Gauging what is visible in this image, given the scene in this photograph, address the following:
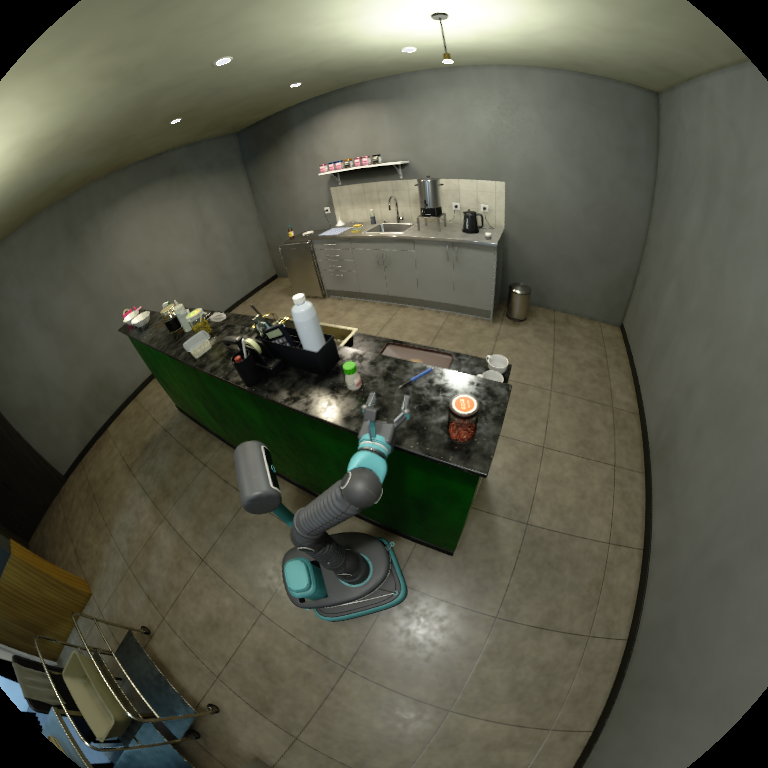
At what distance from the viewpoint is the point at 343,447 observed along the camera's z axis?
103.3cm

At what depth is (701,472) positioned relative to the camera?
0.854 m

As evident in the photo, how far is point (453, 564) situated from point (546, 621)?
0.665 meters

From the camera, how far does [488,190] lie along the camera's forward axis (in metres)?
2.492

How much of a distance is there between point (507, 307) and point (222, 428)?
300.1cm

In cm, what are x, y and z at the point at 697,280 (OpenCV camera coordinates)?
(209.7, -69.2, 107.0)

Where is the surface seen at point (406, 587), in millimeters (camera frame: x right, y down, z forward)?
(121, 1092, 1319)

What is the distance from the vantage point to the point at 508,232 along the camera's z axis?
2719 mm

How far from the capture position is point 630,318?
94.26 inches

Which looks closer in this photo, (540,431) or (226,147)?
(540,431)

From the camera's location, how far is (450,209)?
284.2cm

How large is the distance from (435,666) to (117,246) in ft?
15.864

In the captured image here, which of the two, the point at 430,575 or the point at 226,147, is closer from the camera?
the point at 430,575

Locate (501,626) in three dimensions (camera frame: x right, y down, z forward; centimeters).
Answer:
(62.4, 128.8, 110.3)

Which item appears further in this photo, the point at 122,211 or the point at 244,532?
the point at 122,211

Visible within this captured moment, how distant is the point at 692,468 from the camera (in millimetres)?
949

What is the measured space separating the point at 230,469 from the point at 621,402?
3.339 metres

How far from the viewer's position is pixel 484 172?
7.772 ft

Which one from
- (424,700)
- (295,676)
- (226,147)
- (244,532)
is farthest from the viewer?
(226,147)

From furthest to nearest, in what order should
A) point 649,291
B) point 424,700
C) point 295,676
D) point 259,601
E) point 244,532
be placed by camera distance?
point 649,291 > point 244,532 > point 259,601 > point 295,676 > point 424,700

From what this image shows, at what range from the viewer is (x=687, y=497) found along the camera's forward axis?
913mm

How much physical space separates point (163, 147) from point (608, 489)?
559.4cm

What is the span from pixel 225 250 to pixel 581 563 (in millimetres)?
5369
